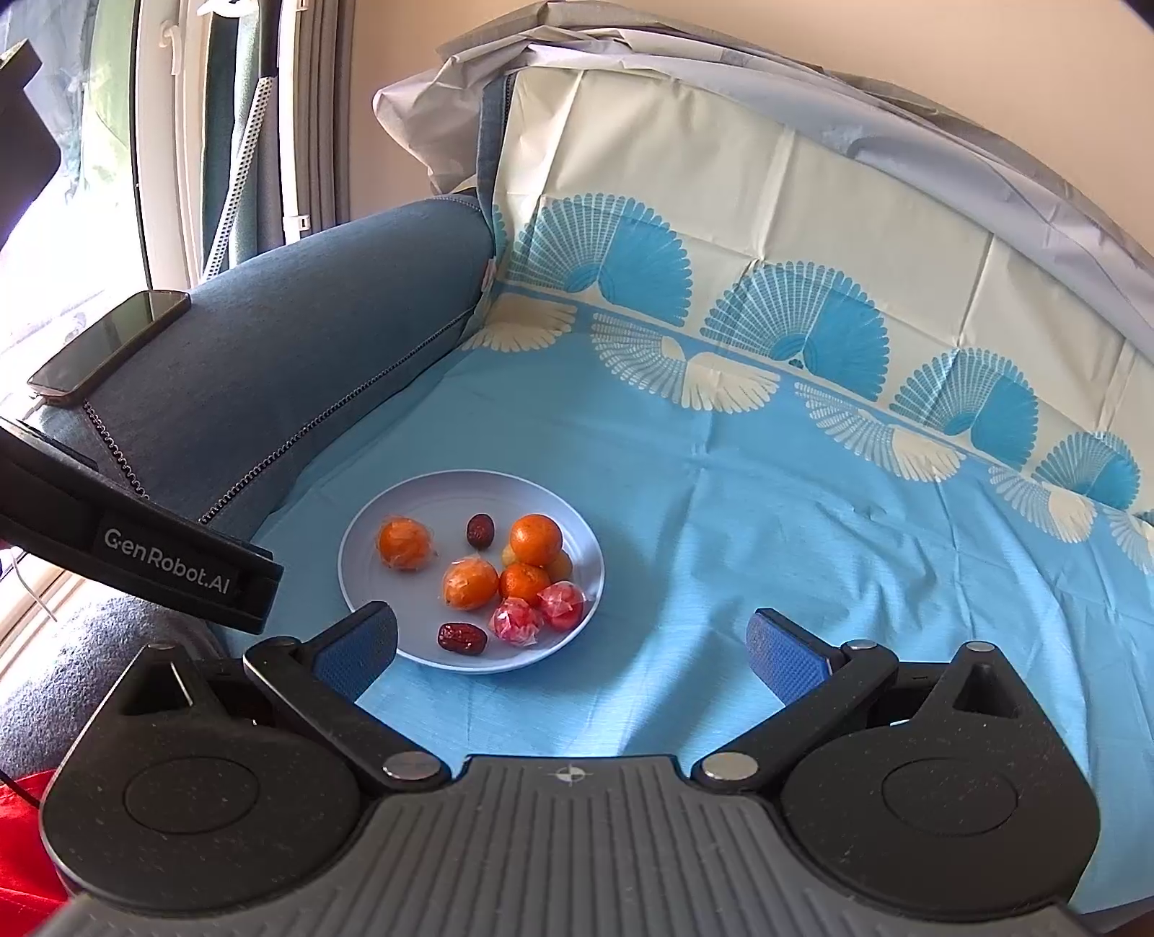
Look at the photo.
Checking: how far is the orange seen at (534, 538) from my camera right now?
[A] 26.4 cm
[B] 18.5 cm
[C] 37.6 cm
[C] 37.6 cm
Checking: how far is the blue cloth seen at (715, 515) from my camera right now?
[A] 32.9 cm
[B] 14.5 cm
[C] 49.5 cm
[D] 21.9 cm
[C] 49.5 cm
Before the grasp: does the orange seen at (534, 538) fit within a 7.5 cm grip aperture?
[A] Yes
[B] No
[A] Yes
